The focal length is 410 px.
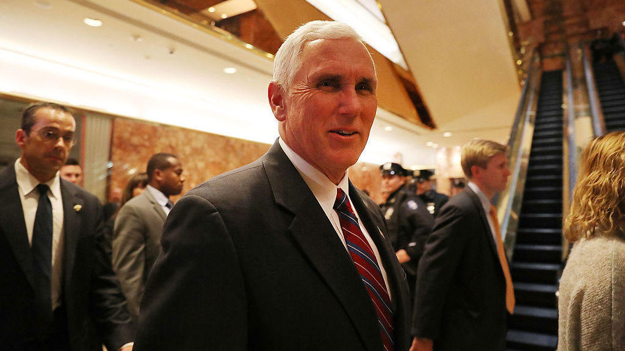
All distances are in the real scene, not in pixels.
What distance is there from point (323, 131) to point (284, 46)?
0.29m

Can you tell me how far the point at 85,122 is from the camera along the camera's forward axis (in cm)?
621

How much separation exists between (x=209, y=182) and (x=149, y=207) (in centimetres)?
272

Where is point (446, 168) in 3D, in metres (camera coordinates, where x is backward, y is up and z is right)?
(-14.88, 0.25, 4.82)

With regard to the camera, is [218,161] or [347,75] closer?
[347,75]

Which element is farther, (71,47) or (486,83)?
(486,83)

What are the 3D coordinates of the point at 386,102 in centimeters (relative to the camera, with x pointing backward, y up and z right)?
(-979, 174, 174)

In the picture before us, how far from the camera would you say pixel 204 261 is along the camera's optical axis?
0.88 m

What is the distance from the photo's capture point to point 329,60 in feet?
3.67

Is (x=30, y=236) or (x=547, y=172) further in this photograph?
(x=547, y=172)

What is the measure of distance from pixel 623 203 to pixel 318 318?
1.41m

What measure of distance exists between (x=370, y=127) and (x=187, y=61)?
19.8 ft

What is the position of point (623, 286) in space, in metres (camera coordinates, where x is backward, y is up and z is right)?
(-1.45, -0.39, 1.09)

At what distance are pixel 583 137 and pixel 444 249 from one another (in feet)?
15.6

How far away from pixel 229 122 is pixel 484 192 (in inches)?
270

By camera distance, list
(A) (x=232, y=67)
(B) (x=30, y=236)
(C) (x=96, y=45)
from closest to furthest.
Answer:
(B) (x=30, y=236)
(C) (x=96, y=45)
(A) (x=232, y=67)

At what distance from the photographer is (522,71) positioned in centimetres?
1123

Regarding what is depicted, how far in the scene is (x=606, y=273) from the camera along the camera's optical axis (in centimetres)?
148

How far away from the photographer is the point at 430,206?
19.3 ft

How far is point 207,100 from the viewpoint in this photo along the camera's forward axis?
849 cm

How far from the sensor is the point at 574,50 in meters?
11.4

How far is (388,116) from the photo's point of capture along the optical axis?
34.1 feet

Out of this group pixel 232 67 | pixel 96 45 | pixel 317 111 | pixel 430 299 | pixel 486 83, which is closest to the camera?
pixel 317 111
